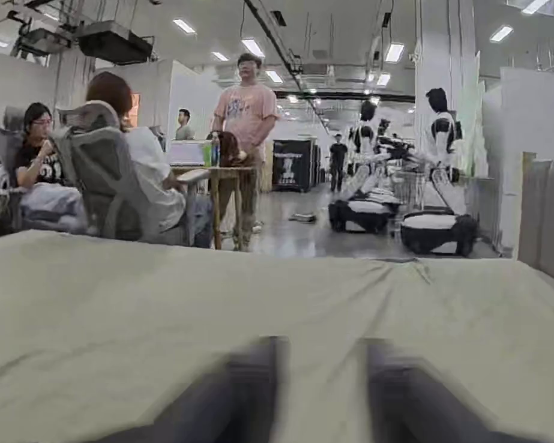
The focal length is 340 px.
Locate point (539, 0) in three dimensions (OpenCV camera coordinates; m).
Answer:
(5.142, -4.398, 4.434)

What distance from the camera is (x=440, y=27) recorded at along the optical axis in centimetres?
495.2

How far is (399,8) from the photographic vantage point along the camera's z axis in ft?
18.46

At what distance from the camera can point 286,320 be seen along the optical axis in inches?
25.85

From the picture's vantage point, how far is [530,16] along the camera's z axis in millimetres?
4684

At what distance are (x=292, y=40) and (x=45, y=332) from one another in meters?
8.31

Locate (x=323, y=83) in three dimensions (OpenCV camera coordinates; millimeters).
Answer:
(1052, -3236, 7542)

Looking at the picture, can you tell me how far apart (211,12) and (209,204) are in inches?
259.48

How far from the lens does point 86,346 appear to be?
1.661 ft

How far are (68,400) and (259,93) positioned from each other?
267.9 cm

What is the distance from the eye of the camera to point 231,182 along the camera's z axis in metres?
2.46

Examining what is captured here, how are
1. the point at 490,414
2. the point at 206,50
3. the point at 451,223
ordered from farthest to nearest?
the point at 206,50
the point at 451,223
the point at 490,414

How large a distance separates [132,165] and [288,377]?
1095 millimetres

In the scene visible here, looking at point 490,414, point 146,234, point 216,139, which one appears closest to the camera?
point 490,414

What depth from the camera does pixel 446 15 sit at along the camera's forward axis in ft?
15.98

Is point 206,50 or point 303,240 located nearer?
point 303,240

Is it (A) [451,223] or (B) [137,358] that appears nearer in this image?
(B) [137,358]

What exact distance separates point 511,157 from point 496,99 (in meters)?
0.71

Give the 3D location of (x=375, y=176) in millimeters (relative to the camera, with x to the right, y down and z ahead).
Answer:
(1193, -546, 4003)

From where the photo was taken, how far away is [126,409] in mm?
374

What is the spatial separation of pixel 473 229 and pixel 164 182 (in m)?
2.55

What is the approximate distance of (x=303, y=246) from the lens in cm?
329.5

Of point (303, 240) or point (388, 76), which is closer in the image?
point (303, 240)
